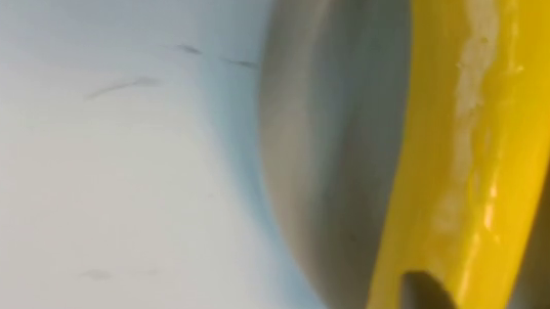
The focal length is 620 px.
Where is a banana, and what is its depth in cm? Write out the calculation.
Location: (495, 7)
Edge pixels: (394, 181), (537, 198)
Apparent span = sqrt((537 - 394)^2 + (198 - 181)^2) = 144 px
Actual span ≈ 3.5 cm
Distance = focal length * actual span / apparent span = 620 * 3.5 / 144 = 15.1 cm
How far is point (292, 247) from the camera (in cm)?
21.6
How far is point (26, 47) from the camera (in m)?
0.207
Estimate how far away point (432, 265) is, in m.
0.160
